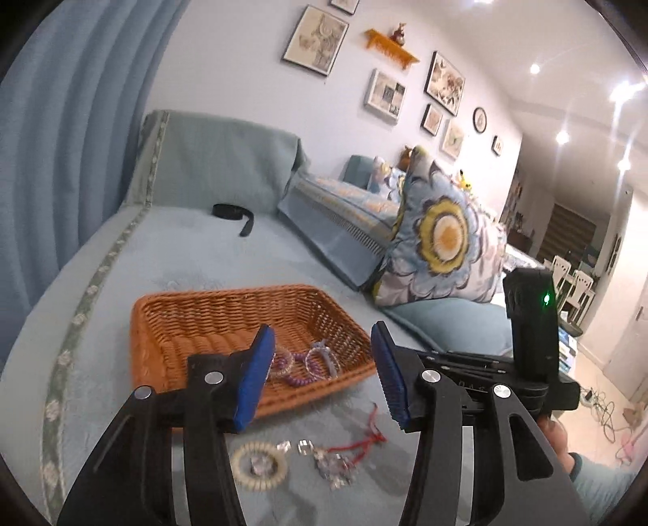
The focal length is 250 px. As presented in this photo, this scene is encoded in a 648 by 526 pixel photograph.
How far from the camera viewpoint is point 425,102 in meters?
1.494

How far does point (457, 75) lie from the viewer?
4.739ft

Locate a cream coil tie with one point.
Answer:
(259, 465)

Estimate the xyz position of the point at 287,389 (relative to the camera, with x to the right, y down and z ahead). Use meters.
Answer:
(-0.042, 0.143, 0.267)

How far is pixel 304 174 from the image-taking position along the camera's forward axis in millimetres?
1172

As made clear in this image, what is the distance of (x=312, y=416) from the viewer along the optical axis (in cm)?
25.4

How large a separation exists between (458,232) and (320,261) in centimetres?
41.9

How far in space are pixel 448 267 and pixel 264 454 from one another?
536mm

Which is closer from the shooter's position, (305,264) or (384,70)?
(305,264)

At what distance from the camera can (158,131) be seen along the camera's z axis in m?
0.804

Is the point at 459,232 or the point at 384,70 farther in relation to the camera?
the point at 384,70

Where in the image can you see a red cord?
(366, 443)

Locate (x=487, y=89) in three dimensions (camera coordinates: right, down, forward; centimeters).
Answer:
(170.4, -186.0, 166.3)

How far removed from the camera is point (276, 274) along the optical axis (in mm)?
584

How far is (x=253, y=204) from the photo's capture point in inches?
43.59

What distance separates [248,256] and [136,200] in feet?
2.236

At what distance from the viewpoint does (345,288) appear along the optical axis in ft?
2.113

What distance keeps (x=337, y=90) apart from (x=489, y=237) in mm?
1207

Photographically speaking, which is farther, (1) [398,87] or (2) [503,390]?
(1) [398,87]
